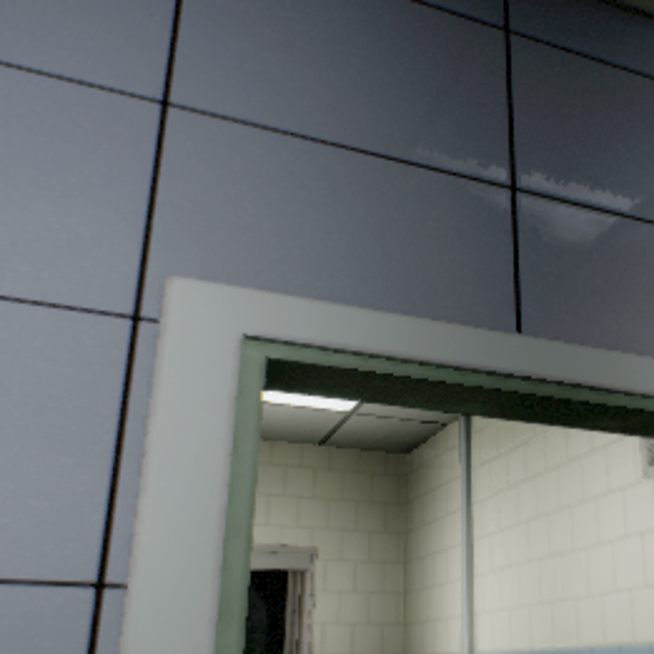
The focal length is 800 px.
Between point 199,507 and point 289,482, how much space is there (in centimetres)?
531

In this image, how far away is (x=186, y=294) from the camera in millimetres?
1595

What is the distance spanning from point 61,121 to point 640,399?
1.38m

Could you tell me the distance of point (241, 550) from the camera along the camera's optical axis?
1456mm

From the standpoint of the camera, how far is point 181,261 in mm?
1653

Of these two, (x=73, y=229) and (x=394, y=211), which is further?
(x=394, y=211)

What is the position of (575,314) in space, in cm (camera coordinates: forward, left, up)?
(186, -60, 3)

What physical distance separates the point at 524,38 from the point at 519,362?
3.13 feet

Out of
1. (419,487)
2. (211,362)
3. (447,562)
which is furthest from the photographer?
(419,487)

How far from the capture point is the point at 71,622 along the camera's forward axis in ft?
4.45

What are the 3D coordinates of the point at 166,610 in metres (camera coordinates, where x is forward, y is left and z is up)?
(1.37, 0.26, -0.48)

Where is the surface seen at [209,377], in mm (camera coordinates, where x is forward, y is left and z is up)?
(1543, 208, -100)

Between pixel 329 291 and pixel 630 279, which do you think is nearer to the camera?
pixel 329 291

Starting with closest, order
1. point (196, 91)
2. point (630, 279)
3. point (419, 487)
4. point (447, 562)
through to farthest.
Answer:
1. point (196, 91)
2. point (630, 279)
3. point (447, 562)
4. point (419, 487)

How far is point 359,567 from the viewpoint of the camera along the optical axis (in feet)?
21.4

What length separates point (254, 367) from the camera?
5.24ft

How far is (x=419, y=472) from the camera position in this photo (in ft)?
21.7

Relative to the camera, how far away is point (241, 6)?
1935 mm

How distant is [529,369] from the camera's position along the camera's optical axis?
1.73 meters

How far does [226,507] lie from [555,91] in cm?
140

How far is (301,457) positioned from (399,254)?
5.15 m

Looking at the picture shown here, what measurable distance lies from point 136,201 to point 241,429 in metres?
0.50

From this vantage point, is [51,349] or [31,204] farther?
[31,204]
